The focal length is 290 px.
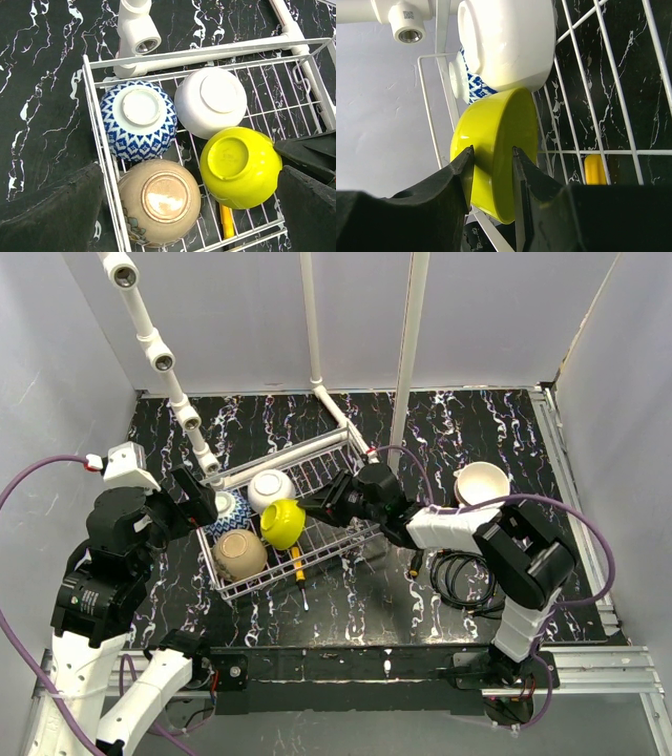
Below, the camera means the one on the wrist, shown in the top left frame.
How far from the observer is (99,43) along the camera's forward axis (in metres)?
0.500

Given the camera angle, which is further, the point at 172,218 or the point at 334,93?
the point at 334,93

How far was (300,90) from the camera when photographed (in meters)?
0.574

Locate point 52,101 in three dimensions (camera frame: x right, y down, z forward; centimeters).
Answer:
(-16.9, -3.6, 45.1)

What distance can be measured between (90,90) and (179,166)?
13.9cm

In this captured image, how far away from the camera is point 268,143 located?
365mm

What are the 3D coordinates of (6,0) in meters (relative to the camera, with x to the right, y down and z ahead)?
(-0.250, -0.195, 0.484)

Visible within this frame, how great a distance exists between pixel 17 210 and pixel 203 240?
1.267ft

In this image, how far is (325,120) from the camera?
0.547 metres

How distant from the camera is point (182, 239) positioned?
42.5 cm

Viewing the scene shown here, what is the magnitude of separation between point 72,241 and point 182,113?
1.065 feet

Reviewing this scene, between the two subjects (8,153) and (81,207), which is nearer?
(81,207)

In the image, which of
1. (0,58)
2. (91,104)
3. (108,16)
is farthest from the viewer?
(108,16)

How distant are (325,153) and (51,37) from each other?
1.426 feet

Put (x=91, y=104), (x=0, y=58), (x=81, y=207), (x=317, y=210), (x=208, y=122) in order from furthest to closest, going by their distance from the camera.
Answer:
(x=0, y=58) > (x=208, y=122) > (x=91, y=104) > (x=81, y=207) > (x=317, y=210)

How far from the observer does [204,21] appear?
22.42 inches

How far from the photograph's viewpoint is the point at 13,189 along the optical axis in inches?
15.80

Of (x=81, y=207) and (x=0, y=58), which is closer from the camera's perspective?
(x=81, y=207)

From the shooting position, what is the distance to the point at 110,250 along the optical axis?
1.325ft

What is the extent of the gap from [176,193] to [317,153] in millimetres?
181

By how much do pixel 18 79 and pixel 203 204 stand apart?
33.1cm

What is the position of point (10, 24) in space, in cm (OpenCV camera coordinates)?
(-23.9, -15.4, 47.3)

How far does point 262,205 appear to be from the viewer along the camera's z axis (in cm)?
47.7
